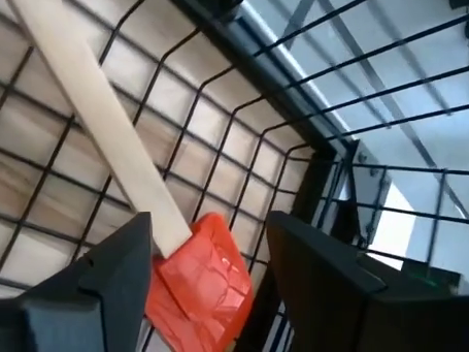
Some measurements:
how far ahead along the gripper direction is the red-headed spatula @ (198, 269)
5.1 cm
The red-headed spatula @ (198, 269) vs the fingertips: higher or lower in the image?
lower
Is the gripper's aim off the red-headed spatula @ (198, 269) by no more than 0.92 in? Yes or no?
no
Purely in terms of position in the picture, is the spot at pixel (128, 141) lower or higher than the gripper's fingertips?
higher
